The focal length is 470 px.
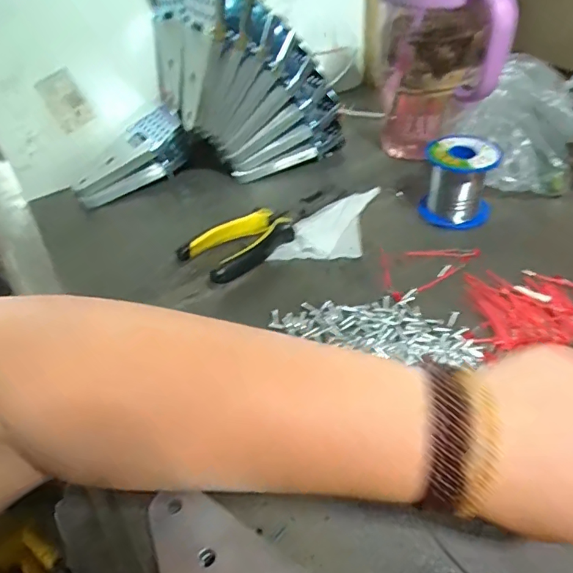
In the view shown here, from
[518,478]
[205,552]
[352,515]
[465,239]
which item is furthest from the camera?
[465,239]

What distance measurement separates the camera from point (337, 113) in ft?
1.80

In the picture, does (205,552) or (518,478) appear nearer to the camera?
(518,478)

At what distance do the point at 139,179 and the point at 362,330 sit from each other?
323 millimetres

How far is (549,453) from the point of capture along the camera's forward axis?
190 millimetres

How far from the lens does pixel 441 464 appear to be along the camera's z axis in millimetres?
191

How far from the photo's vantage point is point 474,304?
1.208 feet

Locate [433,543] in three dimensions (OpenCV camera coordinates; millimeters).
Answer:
(78, 136, 251)

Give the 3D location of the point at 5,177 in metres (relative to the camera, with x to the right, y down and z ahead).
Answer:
(-0.378, -0.147, 0.638)

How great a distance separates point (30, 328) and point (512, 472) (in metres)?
0.22

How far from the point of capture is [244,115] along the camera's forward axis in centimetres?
51.2

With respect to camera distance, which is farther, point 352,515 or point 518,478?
point 352,515

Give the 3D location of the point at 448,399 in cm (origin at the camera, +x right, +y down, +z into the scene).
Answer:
(6.9, 4.8, 20.3)

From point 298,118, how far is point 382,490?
426mm

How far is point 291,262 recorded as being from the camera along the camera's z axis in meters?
0.42

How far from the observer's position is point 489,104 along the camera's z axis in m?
0.48

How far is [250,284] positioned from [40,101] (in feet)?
1.20

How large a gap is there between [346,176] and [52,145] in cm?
32.8

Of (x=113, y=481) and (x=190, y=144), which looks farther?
(x=190, y=144)

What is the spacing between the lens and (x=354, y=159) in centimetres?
58.1

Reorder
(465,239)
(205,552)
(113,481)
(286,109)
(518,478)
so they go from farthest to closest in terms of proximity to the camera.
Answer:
(286,109), (465,239), (205,552), (113,481), (518,478)

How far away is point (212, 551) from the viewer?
0.782ft

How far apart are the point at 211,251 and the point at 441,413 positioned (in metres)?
0.29
